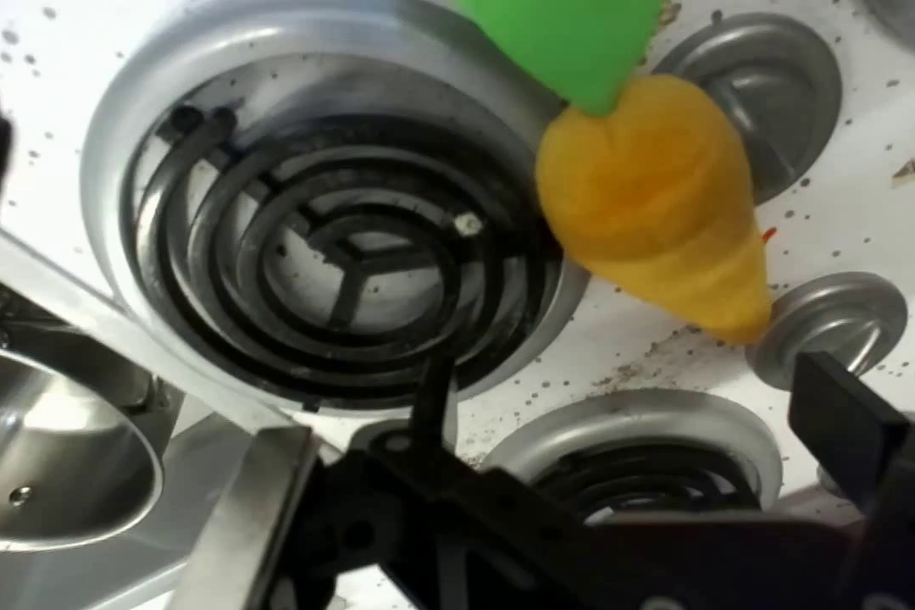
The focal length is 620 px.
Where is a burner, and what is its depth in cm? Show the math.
Location: (370, 191)
Opposite edges: (135, 252), (556, 271)
Apparent size = √((556 − 135)² + (271 − 252)²) = 421 px
Real size ≈ 11.5 cm
Distance from the camera = focal length × real size / apparent size = 620 × 11.5 / 421 = 16.9 cm
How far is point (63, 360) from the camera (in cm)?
21.6
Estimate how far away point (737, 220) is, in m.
0.164
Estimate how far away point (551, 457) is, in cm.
24.1
